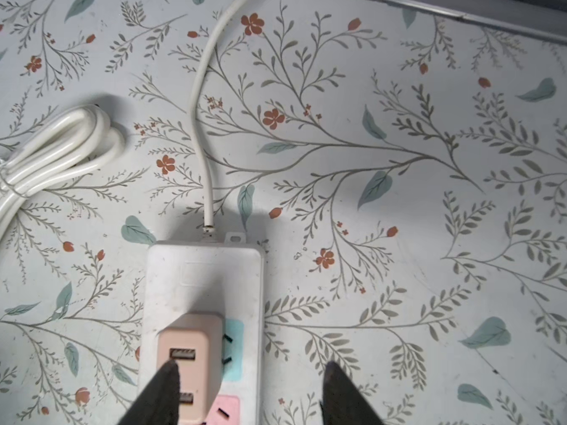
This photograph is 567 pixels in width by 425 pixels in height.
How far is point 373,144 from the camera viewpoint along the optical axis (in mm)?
221

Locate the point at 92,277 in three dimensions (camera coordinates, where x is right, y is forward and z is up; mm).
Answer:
(-148, 202, -47)

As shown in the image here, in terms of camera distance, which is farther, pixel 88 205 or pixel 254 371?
pixel 88 205

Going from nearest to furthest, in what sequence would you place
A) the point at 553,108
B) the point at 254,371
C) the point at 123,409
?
the point at 254,371 → the point at 123,409 → the point at 553,108

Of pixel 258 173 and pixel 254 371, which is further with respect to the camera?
pixel 258 173

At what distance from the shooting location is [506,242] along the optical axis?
0.217 m

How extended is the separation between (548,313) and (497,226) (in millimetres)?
62

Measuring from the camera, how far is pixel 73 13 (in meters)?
0.224

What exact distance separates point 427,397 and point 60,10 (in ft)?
1.322

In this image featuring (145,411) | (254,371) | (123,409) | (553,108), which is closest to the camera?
(145,411)

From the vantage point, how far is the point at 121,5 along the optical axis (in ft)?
0.742

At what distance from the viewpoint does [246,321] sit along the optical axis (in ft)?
0.572

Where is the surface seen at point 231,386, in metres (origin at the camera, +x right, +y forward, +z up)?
(-0.033, 0.170, -0.100)

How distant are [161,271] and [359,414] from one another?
0.470 ft

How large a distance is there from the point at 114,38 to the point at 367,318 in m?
0.288

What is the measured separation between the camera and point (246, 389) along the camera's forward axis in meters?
0.170

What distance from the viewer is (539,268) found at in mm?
215

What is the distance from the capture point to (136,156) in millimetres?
213

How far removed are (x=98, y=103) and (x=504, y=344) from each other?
1.125ft

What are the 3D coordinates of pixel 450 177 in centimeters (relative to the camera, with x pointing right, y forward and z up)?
(11.9, 22.0, 2.3)

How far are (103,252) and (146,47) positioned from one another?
0.525ft

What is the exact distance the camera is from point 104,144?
201 mm

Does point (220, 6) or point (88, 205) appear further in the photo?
point (220, 6)
